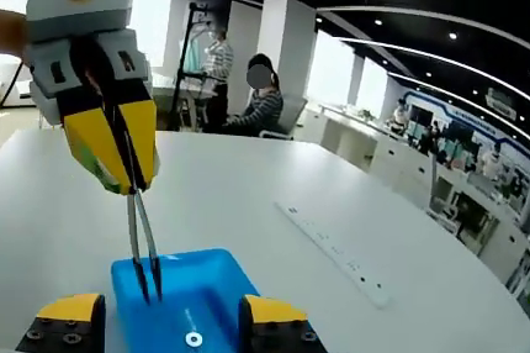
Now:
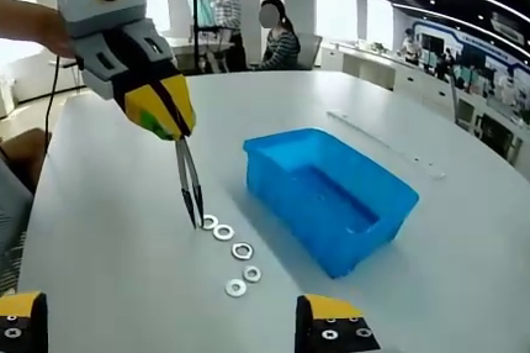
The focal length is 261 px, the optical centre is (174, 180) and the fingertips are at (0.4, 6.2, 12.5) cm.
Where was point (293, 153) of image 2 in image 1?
[189, 275]
